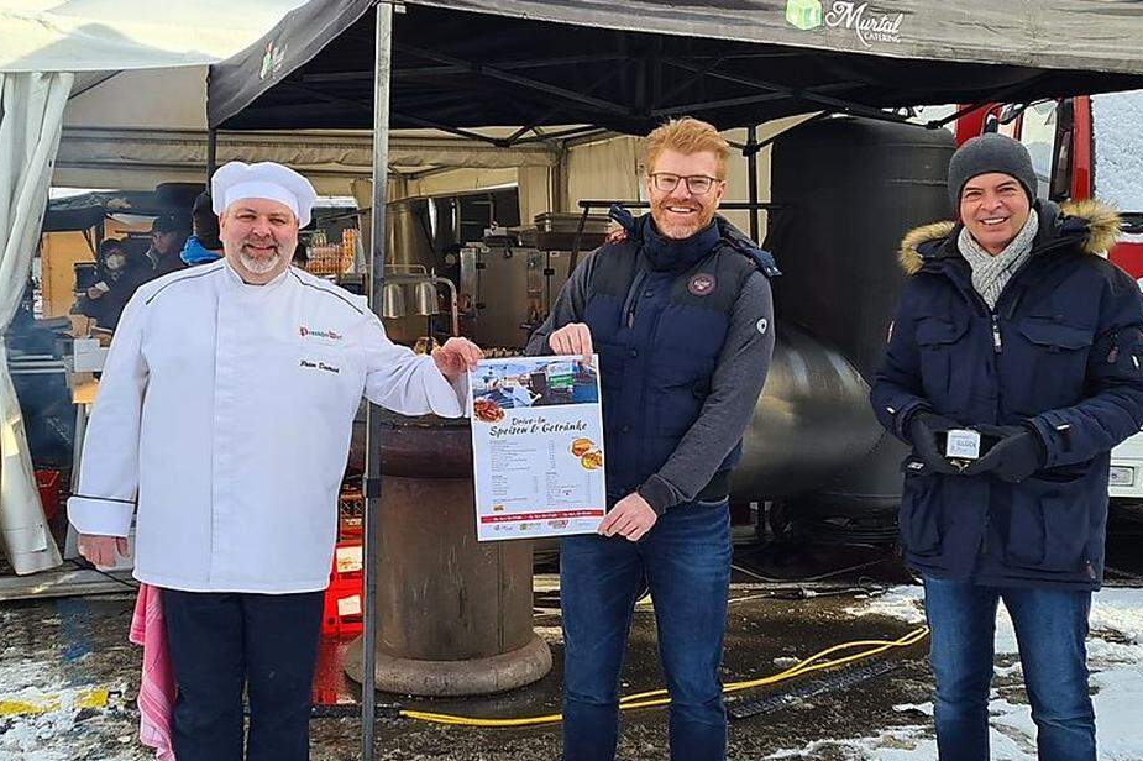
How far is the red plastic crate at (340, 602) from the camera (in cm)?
532.8
